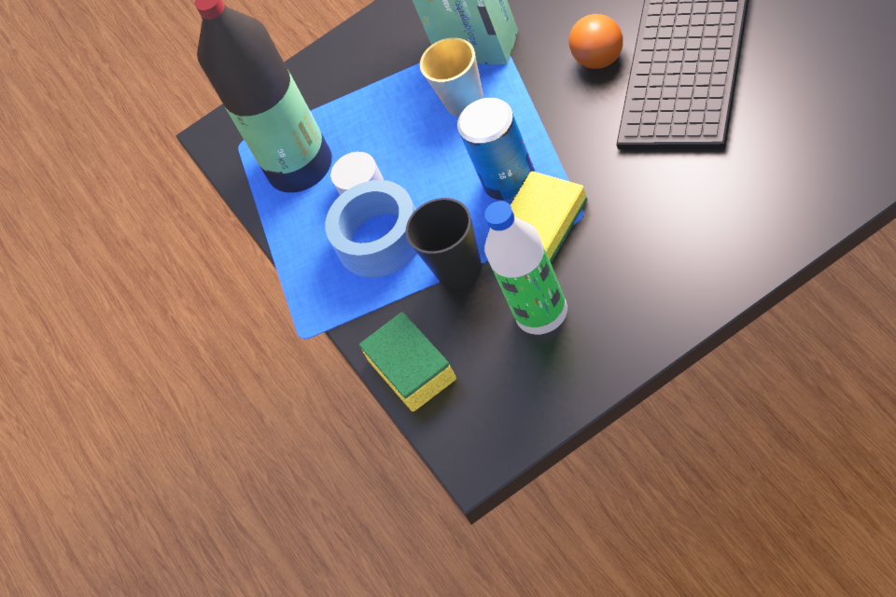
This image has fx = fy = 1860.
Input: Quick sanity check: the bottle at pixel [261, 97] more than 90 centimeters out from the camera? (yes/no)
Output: yes
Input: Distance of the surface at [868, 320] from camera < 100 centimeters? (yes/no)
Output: no
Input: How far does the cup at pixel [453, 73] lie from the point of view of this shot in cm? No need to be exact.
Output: 233 centimeters
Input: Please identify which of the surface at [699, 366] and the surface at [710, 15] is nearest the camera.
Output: the surface at [710, 15]
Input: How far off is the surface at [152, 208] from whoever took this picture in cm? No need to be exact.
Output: 340 centimeters
